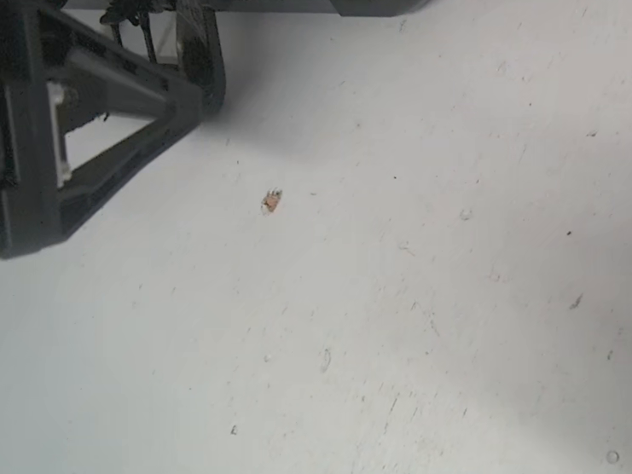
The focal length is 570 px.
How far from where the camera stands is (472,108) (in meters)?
0.229

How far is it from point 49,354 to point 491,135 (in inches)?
9.86

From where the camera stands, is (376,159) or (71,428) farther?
(71,428)

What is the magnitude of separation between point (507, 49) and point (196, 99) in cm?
13.8

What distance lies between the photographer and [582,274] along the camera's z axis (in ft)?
0.632

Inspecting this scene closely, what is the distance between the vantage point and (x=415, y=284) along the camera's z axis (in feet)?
0.733

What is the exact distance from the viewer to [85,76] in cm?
22.0

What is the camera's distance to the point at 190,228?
0.952 ft

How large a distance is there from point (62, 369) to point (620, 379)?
0.867ft

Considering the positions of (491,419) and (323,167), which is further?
(323,167)

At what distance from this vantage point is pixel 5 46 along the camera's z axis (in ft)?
0.605

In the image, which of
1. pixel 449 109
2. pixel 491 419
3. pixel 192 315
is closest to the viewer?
pixel 491 419

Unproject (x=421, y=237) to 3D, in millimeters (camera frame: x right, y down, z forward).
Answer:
(44, 0, 226)

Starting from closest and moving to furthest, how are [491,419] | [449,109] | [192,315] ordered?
1. [491,419]
2. [449,109]
3. [192,315]

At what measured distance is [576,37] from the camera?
8.38 inches

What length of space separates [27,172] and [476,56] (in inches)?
6.75

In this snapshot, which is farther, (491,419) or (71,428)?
(71,428)

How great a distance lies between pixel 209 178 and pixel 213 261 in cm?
4.0

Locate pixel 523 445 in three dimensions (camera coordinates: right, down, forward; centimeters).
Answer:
(7.1, 6.5, 19.0)

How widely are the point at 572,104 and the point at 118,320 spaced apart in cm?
23.3

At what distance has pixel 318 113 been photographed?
0.266 metres

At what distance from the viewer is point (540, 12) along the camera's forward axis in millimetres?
223

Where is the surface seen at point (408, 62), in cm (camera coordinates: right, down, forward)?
(4.3, -7.3, 24.9)
